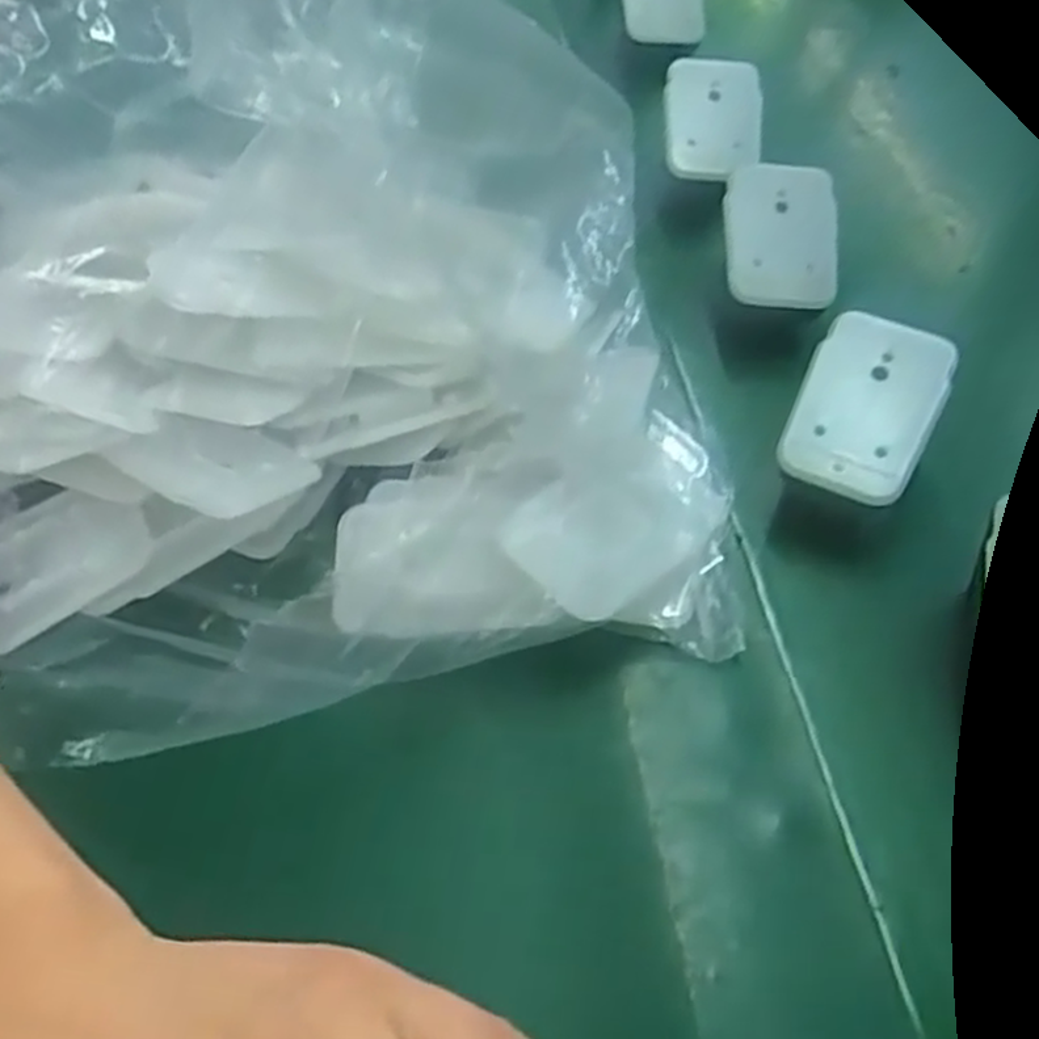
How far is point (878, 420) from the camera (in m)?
0.330
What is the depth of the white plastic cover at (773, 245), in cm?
39.4
